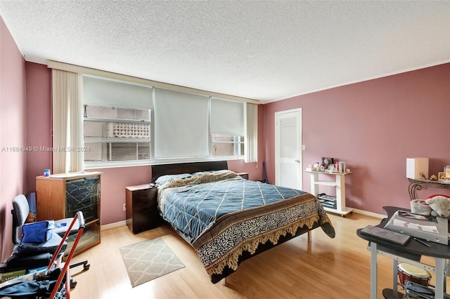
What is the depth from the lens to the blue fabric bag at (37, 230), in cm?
180.8
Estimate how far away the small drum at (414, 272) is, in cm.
159.8
